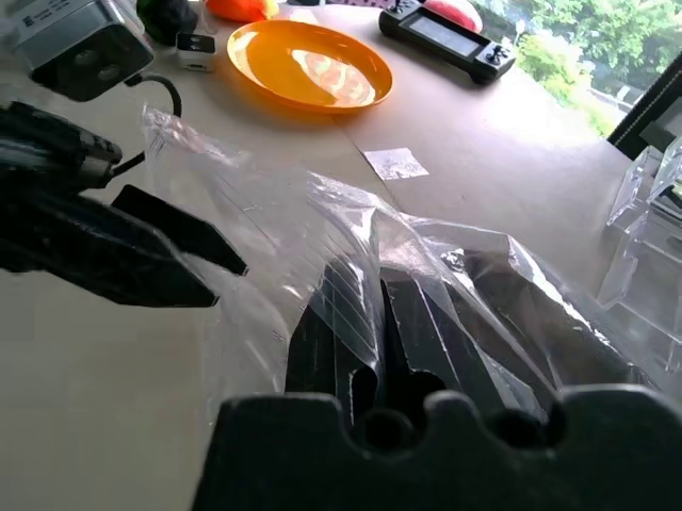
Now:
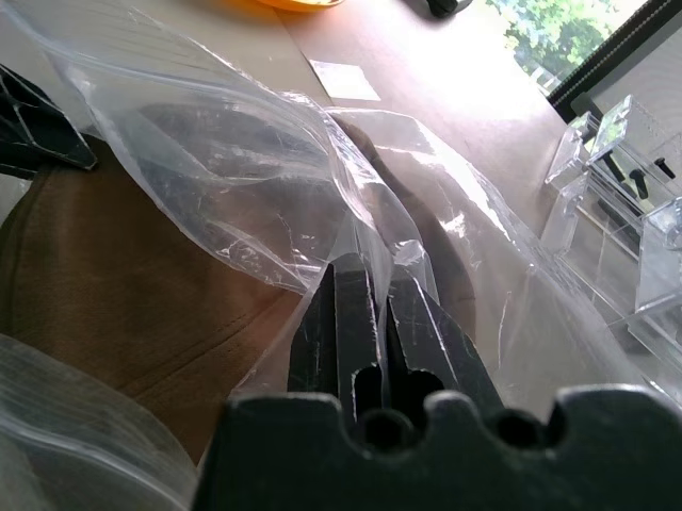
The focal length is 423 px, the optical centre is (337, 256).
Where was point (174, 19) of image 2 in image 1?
[252, 143]
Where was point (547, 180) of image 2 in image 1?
[609, 222]
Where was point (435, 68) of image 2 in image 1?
[482, 133]
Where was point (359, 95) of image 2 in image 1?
[409, 173]
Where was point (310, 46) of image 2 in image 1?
[363, 139]
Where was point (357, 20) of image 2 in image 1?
[404, 106]
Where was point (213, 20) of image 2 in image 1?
[282, 136]
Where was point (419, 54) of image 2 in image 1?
[465, 123]
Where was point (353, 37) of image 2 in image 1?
[401, 123]
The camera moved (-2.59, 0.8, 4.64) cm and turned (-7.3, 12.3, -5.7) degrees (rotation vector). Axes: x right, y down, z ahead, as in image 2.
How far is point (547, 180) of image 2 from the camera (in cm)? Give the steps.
In image 1: (609, 222)
Lens distortion: small
With the camera's turn undone = (609, 222) rotated by (7.3, -12.3, 5.7) degrees = (502, 194)
Parallax in x = 502 - 547 = -45 px
Pixels from centre = 502 - 337 = 165 px
Depth = (focal length * move right - pixels from centre * move ahead) / parallax = (423 * (-2.59) - 165 * 4.64) / (-45) = (-1095.57 - 765.6) / (-45) = -1861.17 / (-45) = 41.4 cm
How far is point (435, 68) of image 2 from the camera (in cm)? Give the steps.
In image 1: (482, 133)
Lens distortion: small
With the camera's turn undone = (482, 133) rotated by (7.3, -12.3, 5.7) degrees = (404, 91)
Parallax in x = 404 - 435 = -31 px
Pixels from centre = 404 - 337 = 67 px
Depth = (focal length * move right - pixels from centre * move ahead) / parallax = (423 * (-2.59) - 67 * 4.64) / (-31) = (-1095.57 - 310.88) / (-31) = -1406.45 / (-31) = 45.4 cm
